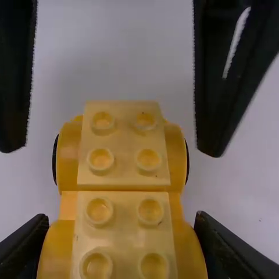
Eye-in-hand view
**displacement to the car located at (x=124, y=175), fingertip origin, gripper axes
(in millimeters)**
Estimate: 1 mm to the right, 27 mm up and 3 mm back.

